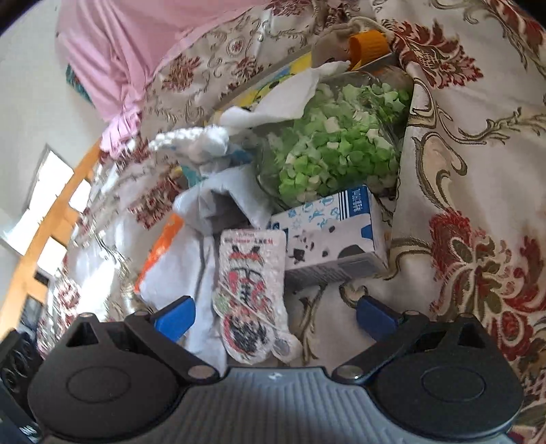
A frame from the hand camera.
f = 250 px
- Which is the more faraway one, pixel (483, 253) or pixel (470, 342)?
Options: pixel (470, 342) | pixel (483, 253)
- pixel (483, 253)
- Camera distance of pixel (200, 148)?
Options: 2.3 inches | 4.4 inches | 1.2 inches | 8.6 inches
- 8.6 inches
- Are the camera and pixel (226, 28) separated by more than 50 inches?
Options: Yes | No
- No
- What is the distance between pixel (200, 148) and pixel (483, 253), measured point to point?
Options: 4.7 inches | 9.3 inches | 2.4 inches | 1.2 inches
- 9.3 inches
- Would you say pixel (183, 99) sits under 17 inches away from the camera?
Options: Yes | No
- No
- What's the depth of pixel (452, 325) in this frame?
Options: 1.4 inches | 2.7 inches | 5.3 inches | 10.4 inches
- 2.7 inches
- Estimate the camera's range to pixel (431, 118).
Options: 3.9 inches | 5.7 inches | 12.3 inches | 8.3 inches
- 5.7 inches
